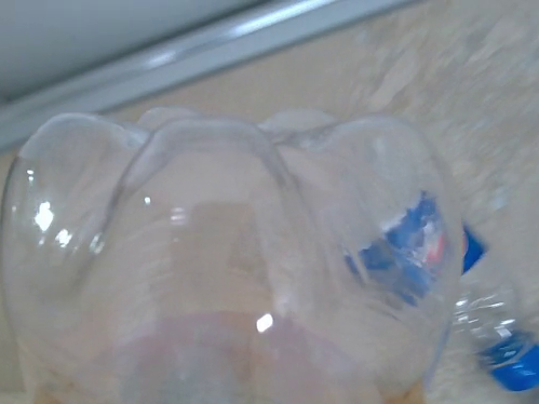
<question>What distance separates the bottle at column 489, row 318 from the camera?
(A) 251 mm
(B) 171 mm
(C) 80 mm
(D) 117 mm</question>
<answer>A</answer>
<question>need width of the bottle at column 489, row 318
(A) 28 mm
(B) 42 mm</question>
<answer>B</answer>
